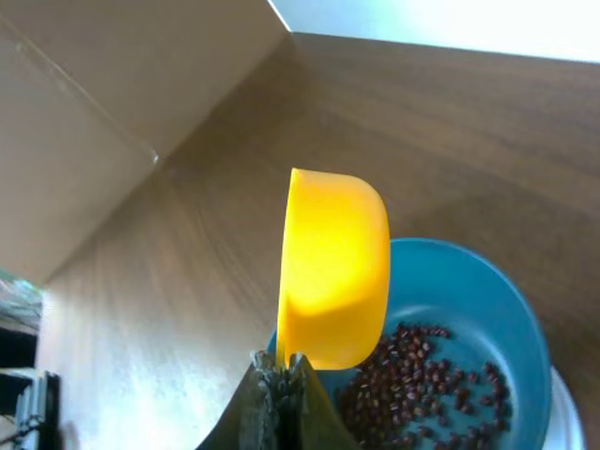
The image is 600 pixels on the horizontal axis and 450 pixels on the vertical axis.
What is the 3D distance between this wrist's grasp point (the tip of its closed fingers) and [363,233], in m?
0.04

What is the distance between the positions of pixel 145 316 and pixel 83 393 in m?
0.13

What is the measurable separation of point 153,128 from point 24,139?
0.25m

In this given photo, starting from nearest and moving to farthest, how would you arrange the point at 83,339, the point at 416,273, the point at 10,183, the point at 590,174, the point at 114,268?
the point at 416,273 → the point at 590,174 → the point at 83,339 → the point at 114,268 → the point at 10,183

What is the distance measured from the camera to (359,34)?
27.66 inches

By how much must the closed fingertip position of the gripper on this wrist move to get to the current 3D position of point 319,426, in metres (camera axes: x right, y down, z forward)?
(0.006, -0.004, -0.034)

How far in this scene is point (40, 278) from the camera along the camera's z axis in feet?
2.96

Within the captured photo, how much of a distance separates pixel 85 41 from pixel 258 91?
1.117ft

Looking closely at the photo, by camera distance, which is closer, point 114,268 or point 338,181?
point 338,181

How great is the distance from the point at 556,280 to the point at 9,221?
3.142 ft

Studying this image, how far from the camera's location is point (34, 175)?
31.94 inches

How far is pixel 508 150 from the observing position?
0.39m

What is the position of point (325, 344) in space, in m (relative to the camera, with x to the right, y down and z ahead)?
(0.007, 0.033, 0.112)

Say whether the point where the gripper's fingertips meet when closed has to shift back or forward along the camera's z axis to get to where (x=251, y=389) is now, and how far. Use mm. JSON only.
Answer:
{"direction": "back", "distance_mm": 22}

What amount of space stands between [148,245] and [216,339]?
314mm

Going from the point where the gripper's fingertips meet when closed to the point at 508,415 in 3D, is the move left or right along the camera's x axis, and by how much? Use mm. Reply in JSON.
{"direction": "right", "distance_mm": 120}

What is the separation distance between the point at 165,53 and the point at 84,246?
1.495 feet

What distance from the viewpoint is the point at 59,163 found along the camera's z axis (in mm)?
821

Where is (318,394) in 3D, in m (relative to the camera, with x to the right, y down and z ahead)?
(0.003, 0.030, 0.071)

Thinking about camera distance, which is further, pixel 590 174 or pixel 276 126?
pixel 276 126

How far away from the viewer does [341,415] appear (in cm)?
28.3

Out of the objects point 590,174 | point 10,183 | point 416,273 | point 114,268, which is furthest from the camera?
point 10,183

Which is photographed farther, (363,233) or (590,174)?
(590,174)

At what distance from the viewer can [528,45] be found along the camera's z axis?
1.448 feet

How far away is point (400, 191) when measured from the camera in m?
0.44

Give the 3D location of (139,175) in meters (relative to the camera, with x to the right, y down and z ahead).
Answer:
(-0.363, -0.111, 0.902)

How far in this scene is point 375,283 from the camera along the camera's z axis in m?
0.11
